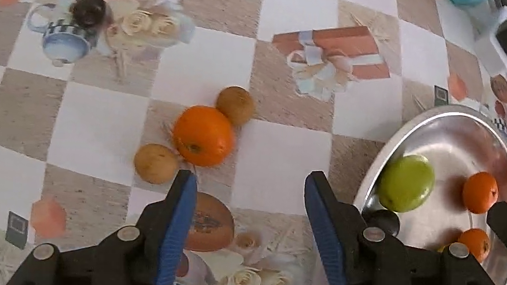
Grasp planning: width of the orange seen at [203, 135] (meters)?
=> Close to 0.036 m.
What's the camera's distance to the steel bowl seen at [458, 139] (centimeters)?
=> I'd say 22.3 cm.
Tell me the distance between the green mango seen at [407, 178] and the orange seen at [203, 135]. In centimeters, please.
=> Best guess: 14.2 cm.
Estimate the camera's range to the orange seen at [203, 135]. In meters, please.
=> I'd estimate 0.167 m.
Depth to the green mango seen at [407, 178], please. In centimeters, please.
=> I'd say 18.1 cm.
